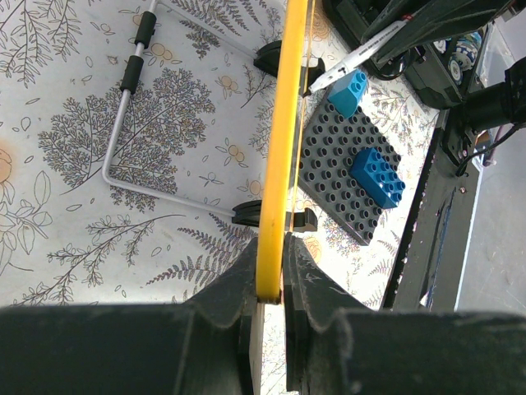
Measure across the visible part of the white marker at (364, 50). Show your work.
Physical span: about 7.6 cm
Endpoints: (311, 91), (406, 20)
Span in the image = sqrt((406 - 311)^2 + (91 - 20)^2) = 119 px
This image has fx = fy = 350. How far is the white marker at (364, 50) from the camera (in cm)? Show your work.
Distance = focal length * physical span / span in the image = 350 * 7.6 / 119 = 22.4 cm
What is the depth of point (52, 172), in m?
0.216
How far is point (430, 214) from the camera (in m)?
0.470
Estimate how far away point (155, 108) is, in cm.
26.1
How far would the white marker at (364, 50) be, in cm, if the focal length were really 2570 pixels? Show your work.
Distance = focal length * physical span / span in the image = 2570 * 7.6 / 119 = 164.1 cm
